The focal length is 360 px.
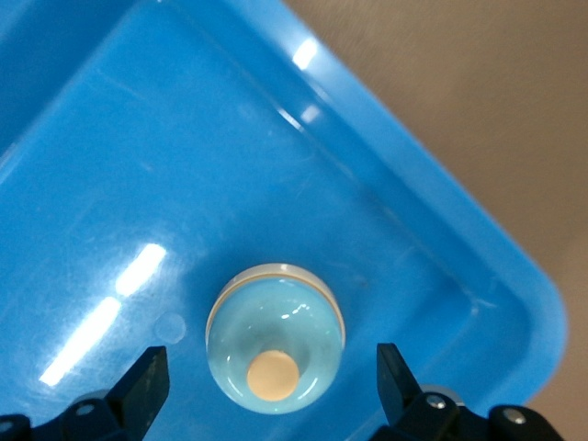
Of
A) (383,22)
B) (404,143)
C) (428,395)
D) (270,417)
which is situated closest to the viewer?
(428,395)

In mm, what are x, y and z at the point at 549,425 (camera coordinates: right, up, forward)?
(67, -54, 93)

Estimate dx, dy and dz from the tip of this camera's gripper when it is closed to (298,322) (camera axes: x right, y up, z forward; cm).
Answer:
(1.2, 1.9, -1.9)

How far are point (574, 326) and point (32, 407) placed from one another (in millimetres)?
280

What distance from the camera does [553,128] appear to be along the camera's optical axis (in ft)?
0.56

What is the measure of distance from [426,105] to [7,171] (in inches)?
7.67

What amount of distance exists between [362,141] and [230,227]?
0.07 metres

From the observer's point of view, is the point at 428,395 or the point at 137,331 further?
the point at 137,331

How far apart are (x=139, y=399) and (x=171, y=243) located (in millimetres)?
68

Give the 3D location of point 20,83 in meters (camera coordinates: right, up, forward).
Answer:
(-0.111, 0.056, 0.141)

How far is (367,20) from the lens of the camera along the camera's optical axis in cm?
16.2

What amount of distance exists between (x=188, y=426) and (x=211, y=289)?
0.247 feet

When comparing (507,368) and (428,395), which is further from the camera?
(507,368)

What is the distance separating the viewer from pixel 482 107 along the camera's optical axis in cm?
16.9

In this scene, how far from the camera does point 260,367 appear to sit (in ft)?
0.45

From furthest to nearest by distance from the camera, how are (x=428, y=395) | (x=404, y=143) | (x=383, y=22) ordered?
(x=383, y=22), (x=404, y=143), (x=428, y=395)

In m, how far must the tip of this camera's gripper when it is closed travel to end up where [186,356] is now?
0.04

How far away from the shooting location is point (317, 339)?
14.6 cm

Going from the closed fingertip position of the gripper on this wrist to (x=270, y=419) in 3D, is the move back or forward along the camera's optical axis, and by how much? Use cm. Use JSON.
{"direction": "forward", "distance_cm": 2.0}

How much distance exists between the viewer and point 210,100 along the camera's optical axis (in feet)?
0.52

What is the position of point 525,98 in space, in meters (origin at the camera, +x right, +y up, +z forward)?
(0.110, 0.059, 0.169)

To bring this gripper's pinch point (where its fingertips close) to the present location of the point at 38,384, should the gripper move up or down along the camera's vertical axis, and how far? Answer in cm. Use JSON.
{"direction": "down", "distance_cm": 2.0}

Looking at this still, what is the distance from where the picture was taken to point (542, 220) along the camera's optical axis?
17.7 centimetres

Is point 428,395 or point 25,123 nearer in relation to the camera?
point 428,395

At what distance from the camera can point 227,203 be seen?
0.17 meters

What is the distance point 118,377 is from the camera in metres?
0.17

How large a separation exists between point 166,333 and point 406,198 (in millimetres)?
129
